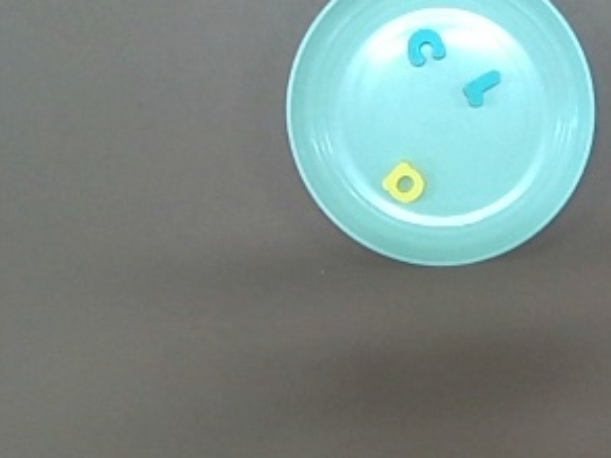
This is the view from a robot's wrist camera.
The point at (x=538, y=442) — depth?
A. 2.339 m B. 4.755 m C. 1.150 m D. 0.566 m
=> D
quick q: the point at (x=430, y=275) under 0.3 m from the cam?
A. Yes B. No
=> B
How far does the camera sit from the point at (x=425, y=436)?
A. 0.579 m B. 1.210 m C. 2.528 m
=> A
